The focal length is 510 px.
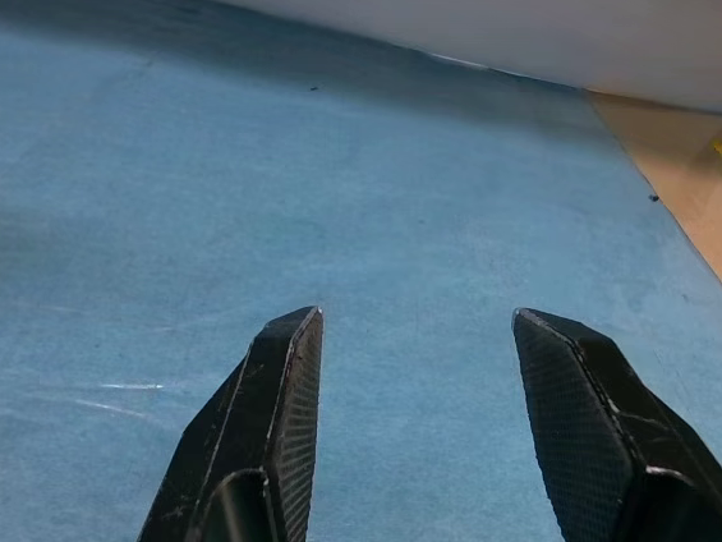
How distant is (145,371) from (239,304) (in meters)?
0.046

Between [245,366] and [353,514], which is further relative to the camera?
[353,514]

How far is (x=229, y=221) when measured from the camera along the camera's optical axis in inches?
9.69

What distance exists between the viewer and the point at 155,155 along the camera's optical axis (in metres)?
0.277

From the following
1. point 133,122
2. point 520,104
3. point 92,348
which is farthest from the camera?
point 520,104

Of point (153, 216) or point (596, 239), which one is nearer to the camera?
point (153, 216)

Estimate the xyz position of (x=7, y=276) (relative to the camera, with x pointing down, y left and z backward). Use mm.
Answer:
(2, 135, -191)

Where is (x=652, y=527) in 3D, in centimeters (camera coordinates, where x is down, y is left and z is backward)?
(3.2, -3.6, -6.2)

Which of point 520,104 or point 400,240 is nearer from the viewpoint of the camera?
point 400,240

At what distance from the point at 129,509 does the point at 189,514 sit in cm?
10.0

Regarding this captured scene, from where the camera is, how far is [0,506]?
0.132 metres

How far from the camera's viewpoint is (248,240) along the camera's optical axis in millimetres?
238

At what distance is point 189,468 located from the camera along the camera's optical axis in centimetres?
6.3

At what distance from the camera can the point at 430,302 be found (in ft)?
0.766

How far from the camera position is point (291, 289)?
8.65 inches

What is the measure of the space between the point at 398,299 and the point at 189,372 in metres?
0.096

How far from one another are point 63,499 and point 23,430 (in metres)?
0.027

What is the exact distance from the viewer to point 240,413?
0.069 m

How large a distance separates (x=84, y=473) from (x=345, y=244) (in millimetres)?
149

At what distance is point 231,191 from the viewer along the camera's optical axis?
26.7cm

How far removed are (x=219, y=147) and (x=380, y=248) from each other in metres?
0.119

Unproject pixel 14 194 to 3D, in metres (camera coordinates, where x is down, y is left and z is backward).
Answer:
(-0.034, 0.157, -0.227)

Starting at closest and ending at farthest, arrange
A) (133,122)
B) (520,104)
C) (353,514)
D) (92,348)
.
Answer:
1. (353,514)
2. (92,348)
3. (133,122)
4. (520,104)
